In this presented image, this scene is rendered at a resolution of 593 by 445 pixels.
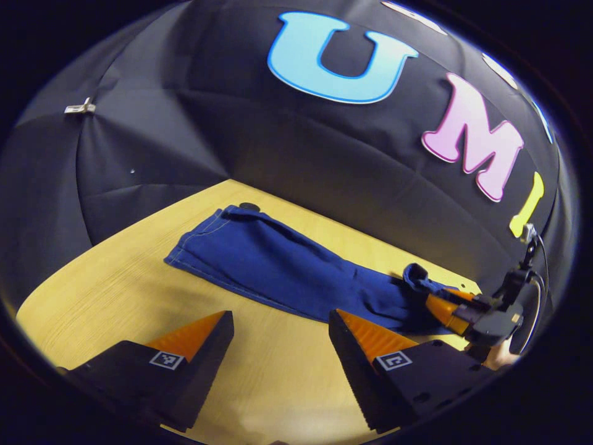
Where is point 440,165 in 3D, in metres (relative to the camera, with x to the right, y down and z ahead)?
(0.361, -0.162, 0.379)

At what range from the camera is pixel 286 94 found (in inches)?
14.15

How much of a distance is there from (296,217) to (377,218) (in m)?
0.236

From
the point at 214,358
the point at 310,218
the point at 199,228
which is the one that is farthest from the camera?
the point at 310,218

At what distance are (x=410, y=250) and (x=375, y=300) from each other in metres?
0.368

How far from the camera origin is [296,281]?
31.0 centimetres

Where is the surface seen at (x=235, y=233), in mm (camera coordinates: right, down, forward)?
(-116, 23, 363)

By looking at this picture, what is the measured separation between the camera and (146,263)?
9.27 inches

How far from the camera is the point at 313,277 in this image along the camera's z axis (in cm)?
32.4

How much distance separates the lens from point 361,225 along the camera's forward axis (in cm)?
57.6

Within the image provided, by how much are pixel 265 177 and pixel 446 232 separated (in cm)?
59.6

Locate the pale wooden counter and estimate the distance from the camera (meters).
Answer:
[123,290], 0.179 meters

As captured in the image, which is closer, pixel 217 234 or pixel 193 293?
pixel 193 293

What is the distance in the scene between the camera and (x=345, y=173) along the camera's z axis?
47.3 cm

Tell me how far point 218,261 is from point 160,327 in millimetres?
150

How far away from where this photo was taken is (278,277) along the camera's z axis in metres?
0.307

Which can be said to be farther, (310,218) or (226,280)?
(310,218)

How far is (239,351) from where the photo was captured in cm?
18.4
